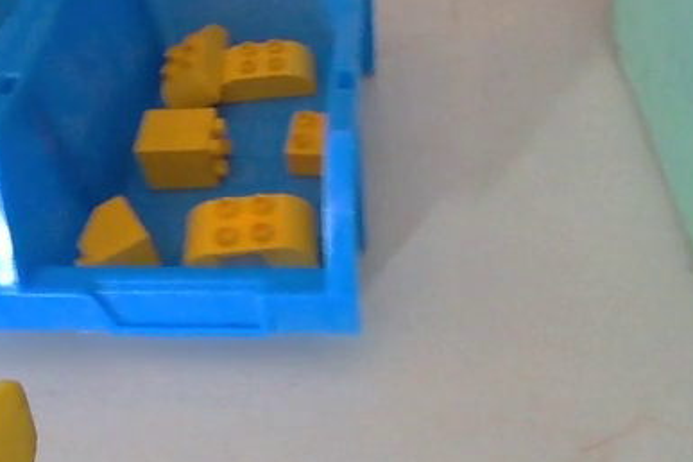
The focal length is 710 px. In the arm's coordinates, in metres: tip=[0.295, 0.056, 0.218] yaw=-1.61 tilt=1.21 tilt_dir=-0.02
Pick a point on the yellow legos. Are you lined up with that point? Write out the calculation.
Yellow legos: at (222, 160)
Where the gripper would land if it went straight down: below the image
Error right in the image: about -0.093 m
Error up in the image: about 0.227 m
Image right, in the arm's axes = (cos(yaw), sin(yaw)) = (cos(-1.61), sin(-1.61)) = (-0.039, -0.999)
Image up, in the arm's axes = (-sin(yaw), cos(yaw)) = (0.999, -0.039)
Move = error right * image right + error up * image up = -0.093 * (-0.039, -0.999) + 0.227 * (0.999, -0.039) = (0.230, 0.084) m
Goal = tip + move = (0.295, 0.056) + (0.230, 0.084) = (0.525, 0.140) m
Length of the move = sqrt(0.230^2 + 0.084^2) = 0.245 m
Lined up (within 0.02 m)? 0.245 >= 0.02, so no
